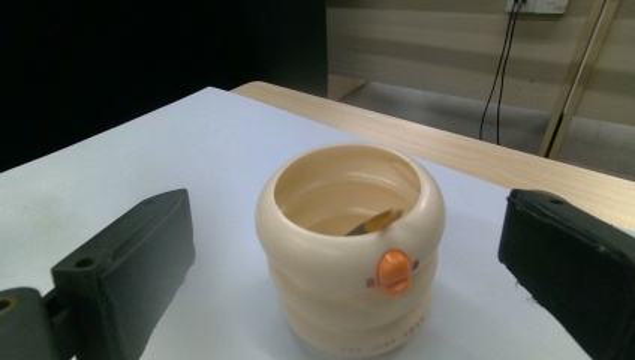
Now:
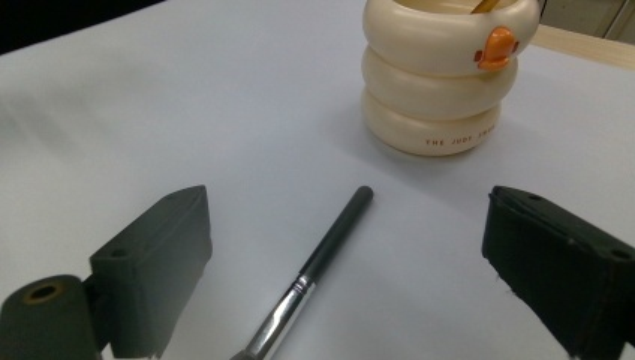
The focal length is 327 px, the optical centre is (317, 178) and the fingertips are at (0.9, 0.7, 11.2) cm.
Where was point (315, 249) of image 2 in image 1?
out of view
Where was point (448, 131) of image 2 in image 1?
[365, 339]
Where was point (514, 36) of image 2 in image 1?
[410, 258]
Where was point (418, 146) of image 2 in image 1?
[335, 351]
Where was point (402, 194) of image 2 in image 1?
out of view
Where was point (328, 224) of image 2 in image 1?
out of view
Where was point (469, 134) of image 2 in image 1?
[391, 338]
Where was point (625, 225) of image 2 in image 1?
out of view
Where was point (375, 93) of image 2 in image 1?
[285, 300]
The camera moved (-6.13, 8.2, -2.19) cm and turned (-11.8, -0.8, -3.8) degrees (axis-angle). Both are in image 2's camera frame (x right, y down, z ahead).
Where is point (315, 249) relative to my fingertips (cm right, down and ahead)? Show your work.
In image 1: out of view, so can't triangulate
Depth ≈ 18.6 cm
Right of the camera = (x − centre x) × depth / focal length = (315 − 317) × 18.6 / 327 = -0.1 cm
Down from the camera = (y − centre y) × depth / focal length = (249 − 178) × 18.6 / 327 = 4.0 cm
Offset = (right, down, depth) − fingertips = (-0.1, 4.0, 18.6) − (0.9, 0.7, 11.2) = (-1.0, 3.3, 7.4) cm
Would the fingertips close on that exact spot? no
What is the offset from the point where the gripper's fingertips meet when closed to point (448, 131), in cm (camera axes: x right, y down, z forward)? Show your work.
In image 1: (365, 339)
Lens distortion: small
Corrected for the turn = (365, 339) rotated by (11.8, 0.8, 3.8) degrees = (358, 265)
Disparity in y = 265 − 131 = 134 px
Pixels from centre = 265 − 178 = 87 px
Depth = (focal length × move down − pixels from centre × move ahead) / disparity = (327 × 8.2 − 87 × (-2.19)) / 134 = (2681.4 − (-190.53)) / 134 = 2871.93 / 134 = 21.4 cm
Right of the camera = (x − centre x) × depth / focal length = (448 − 317) × 21.4 / 327 = 8.6 cm
Down from the camera = (y − centre y) × depth / focal length = (131 − 178) × 21.4 / 327 = -3.1 cm
Offset = (right, down, depth) − fingertips = (8.6, -3.1, 21.4) − (0.9, 0.7, 11.2) = (7.7, -3.8, 10.2) cm
Would the fingertips close on that exact spot? no
